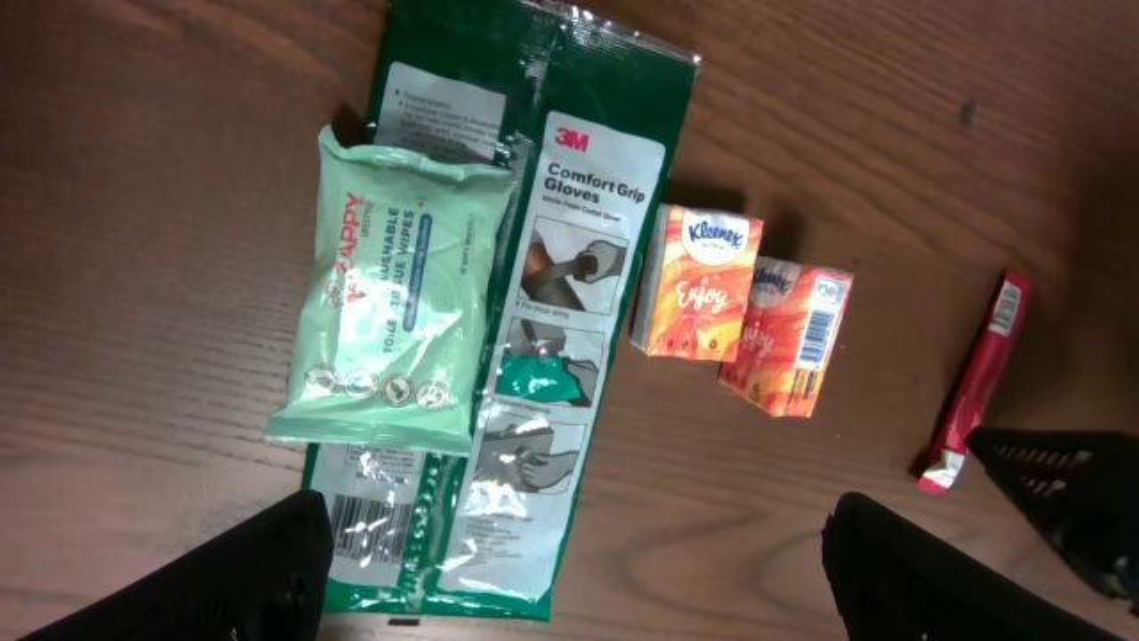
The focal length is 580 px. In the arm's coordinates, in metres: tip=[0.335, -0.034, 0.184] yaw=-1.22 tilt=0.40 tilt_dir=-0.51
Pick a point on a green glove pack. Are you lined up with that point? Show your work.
Green glove pack: pixel (524, 88)
Going straight down, the gripper lands at: (457, 327)
Error right in the picture ~ 0.033 m
Error up in the picture ~ 0.103 m
Picture right, in the arm's axes = (cos(yaw), sin(yaw)) = (cos(-1.22), sin(-1.22)) = (0.344, -0.939)
Picture up, in the arm's axes = (-sin(yaw), cos(yaw)) = (0.939, 0.344)
Move = error right * picture right + error up * picture up = 0.033 * (0.344, -0.939) + 0.103 * (0.939, 0.344) = (0.108, 0.004) m
Goal = tip + move = (0.335, -0.034) + (0.108, 0.004) = (0.443, -0.030) m
Distance to move = sqrt(0.108**2 + 0.004**2) = 0.108 m
Lined up (within 0.02 m)? 0.108 >= 0.02, so no
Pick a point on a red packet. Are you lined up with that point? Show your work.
Red packet: pixel (1006, 312)
Going straight down, the gripper lands at: (457, 327)
Error right in the picture ~ 0.352 m
Error up in the picture ~ -0.013 m (measured parallel to the ground, though from here the point appears above the landing spot)
Picture right, in the arm's axes = (cos(yaw), sin(yaw)) = (cos(-1.22), sin(-1.22)) = (0.344, -0.939)
Picture up, in the arm's axes = (-sin(yaw), cos(yaw)) = (0.939, 0.344)
Move = error right * picture right + error up * picture up = 0.352 * (0.344, -0.939) + (-0.013) * (0.939, 0.344) = (0.109, -0.335) m
Goal = tip + move = (0.335, -0.034) + (0.109, -0.335) = (0.444, -0.369) m
Distance to move = sqrt(0.109**2 + (-0.335)**2) = 0.352 m
Lined up (within 0.02 m)? 0.352 >= 0.02, so no
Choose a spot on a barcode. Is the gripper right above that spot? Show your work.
Barcode: pixel (369, 522)
Going straight down, the gripper lands at: (457, 327)
Error right in the picture ~ -0.042 m
Error up in the picture ~ -0.097 m
Picture right, in the arm's axes = (cos(yaw), sin(yaw)) = (cos(-1.22), sin(-1.22)) = (0.344, -0.939)
Picture up, in the arm's axes = (-sin(yaw), cos(yaw)) = (0.939, 0.344)
Move = error right * picture right + error up * picture up = -0.042 * (0.344, -0.939) + (-0.097) * (0.939, 0.344) = (-0.106, 0.006) m
Goal = tip + move = (0.335, -0.034) + (-0.106, 0.006) = (0.229, -0.028) m
Distance to move = sqrt((-0.106)**2 + 0.006**2) = 0.106 m
Lined up (within 0.02 m)? 0.106 >= 0.02, so no
